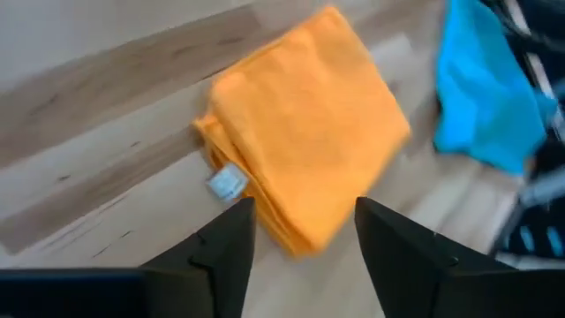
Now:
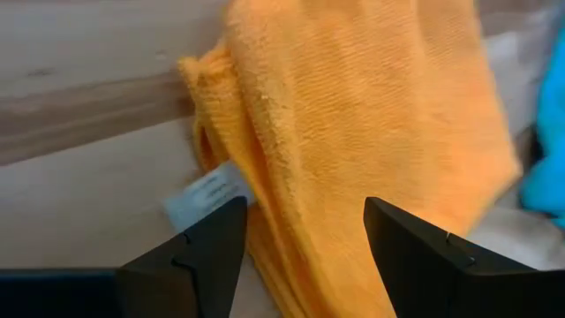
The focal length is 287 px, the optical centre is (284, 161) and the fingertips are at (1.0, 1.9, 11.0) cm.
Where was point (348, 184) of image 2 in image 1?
[294, 163]
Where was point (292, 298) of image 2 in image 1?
[279, 227]
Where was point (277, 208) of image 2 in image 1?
[259, 183]
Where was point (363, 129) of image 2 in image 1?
[297, 129]
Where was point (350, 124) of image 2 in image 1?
[288, 129]
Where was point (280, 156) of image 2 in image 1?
[252, 156]
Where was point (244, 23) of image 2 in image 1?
[218, 98]
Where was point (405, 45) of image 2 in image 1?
[311, 78]
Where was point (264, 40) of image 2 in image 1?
[230, 102]
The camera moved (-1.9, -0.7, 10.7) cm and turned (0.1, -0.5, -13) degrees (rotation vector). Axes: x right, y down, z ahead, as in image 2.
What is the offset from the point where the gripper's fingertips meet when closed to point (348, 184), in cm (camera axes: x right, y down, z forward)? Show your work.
Same point in image 1: (294, 163)
Lens distortion: small
Corrected for the turn = (294, 163) rotated by (-0.1, 0.5, 13) degrees = (296, 166)
Shift in x = 296 − 348 = -52 px
Pixels from centre = 296 − 284 = 12 px
Depth = (focal length × move right − pixels from centre × move ahead) / shift = (287 × (-1.9) − 12 × 10.7) / (-52) = (-545.3 − 128.4) / (-52) = -673.7 / (-52) = 13.0 cm
Right of the camera = (x − centre x) × depth / focal length = (348 − 284) × 13.0 / 287 = 2.9 cm
Down from the camera = (y − centre y) × depth / focal length = (184 − 161) × 13.0 / 287 = 1.0 cm
Offset = (right, down, depth) − fingertips = (2.9, 1.0, 13.0) − (1.0, 1.9, 11.0) = (1.9, -0.9, 2.0) cm
Would closing now pinch that exact spot? no
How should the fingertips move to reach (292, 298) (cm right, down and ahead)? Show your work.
Same point in image 1: (279, 227)
Lens distortion: small
Corrected for the turn = (279, 227) rotated by (-0.1, 0.5, 13) degrees = (267, 225)
Shift in y = 225 − 298 = -73 px
Pixels from centre = 225 − 161 = 64 px
Depth = (focal length × move down − pixels from centre × move ahead) / shift = (287 × (-0.7) − 64 × 10.7) / (-73) = (-200.9 − 684.8) / (-73) = -885.7 / (-73) = 12.1 cm
Right of the camera = (x − centre x) × depth / focal length = (292 − 284) × 12.1 / 287 = 0.3 cm
Down from the camera = (y − centre y) × depth / focal length = (298 − 161) × 12.1 / 287 = 5.8 cm
Offset = (right, down, depth) − fingertips = (0.3, 5.8, 12.1) − (1.0, 1.9, 11.0) = (-0.7, 3.9, 1.1) cm
Would closing now pinch that exact spot? no
